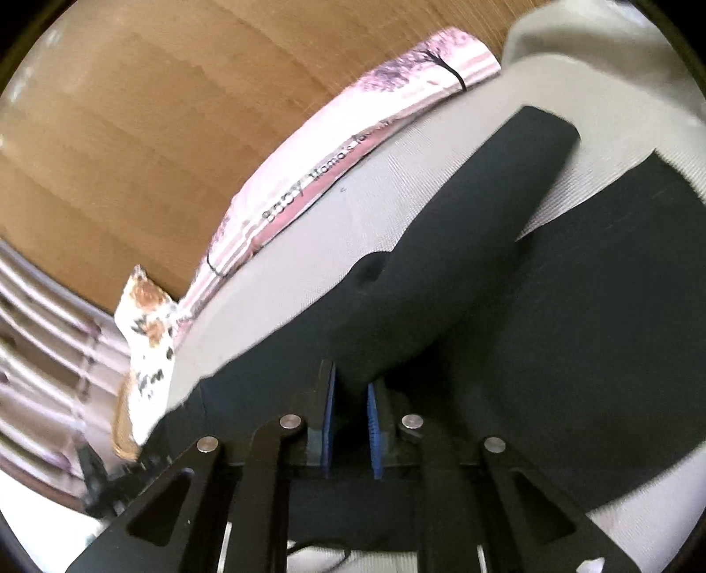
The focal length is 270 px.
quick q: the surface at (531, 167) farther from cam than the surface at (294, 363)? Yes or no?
no
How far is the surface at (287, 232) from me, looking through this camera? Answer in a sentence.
The camera's distance to the surface at (287, 232) comes out to 45.6 centimetres.
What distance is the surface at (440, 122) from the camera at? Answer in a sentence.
The camera is separated from the surface at (440, 122) by 30.8 centimetres.
